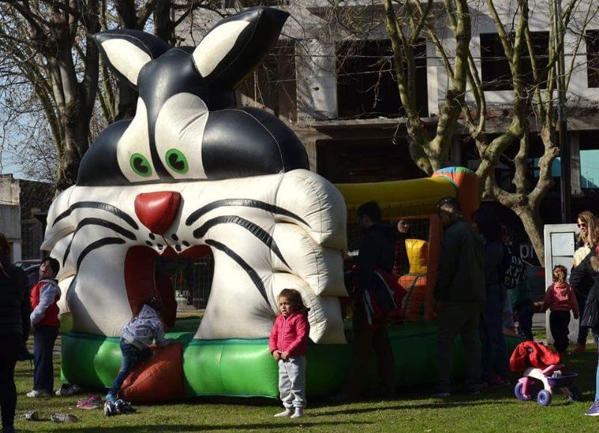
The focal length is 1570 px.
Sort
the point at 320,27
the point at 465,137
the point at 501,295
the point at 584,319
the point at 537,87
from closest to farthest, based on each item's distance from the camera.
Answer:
the point at 584,319
the point at 501,295
the point at 537,87
the point at 320,27
the point at 465,137

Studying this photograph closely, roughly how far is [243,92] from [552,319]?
25.4 meters

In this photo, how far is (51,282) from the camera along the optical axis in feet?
50.5

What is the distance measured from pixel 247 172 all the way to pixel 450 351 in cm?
247

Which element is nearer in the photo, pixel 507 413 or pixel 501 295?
pixel 507 413

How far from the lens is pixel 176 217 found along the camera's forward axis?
15.0 meters

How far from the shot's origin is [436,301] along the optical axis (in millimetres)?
16078

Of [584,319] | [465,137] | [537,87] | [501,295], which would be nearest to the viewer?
[584,319]

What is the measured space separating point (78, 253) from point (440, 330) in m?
4.11

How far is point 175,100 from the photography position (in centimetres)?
1508

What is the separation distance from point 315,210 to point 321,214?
0.21ft

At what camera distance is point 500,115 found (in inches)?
1627

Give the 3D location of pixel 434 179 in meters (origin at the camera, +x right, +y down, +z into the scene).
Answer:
(1.46, -0.41, 17.00)

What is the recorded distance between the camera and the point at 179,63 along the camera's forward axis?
15.3m

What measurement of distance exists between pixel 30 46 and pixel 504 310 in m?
10.1

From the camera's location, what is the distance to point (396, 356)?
49.2 ft

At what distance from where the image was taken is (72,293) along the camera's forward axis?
16192mm

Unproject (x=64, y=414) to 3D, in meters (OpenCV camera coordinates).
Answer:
(-1.99, 1.68, 13.29)

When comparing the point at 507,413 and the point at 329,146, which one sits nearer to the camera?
the point at 507,413

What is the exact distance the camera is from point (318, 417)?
12.8 m

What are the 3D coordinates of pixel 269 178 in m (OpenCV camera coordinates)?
(-0.27, -0.34, 14.13)

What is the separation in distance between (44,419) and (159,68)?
12.8 feet

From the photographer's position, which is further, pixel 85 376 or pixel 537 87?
pixel 537 87
